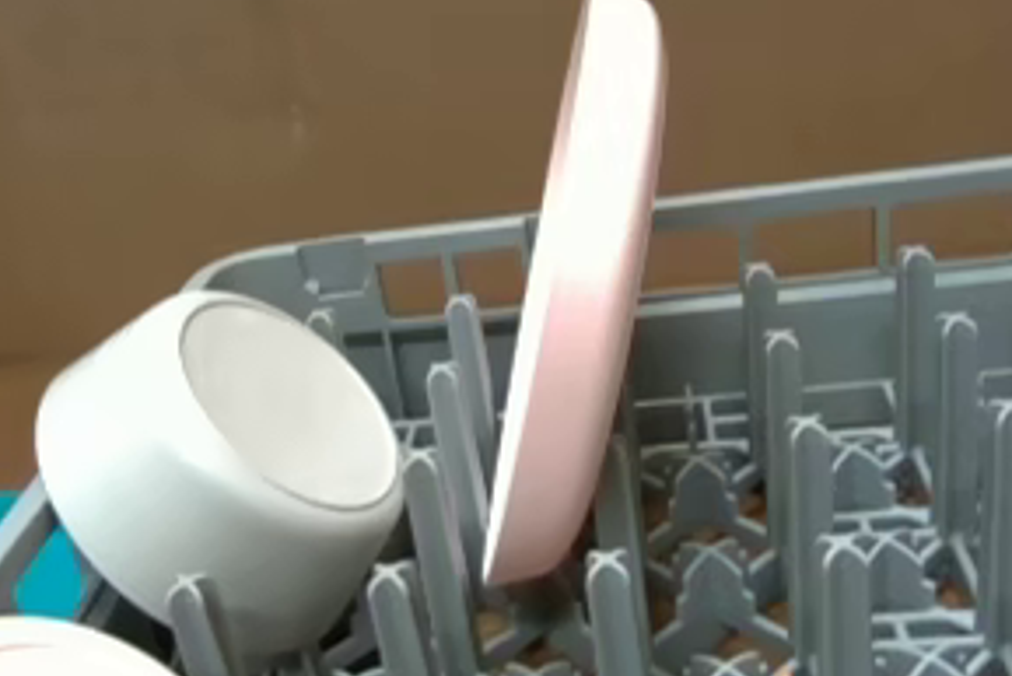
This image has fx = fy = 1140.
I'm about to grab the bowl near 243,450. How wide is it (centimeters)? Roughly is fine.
Approximately 11 centimetres
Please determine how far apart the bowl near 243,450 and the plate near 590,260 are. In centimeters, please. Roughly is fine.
Approximately 11 centimetres
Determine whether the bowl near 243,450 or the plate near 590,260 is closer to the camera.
The plate
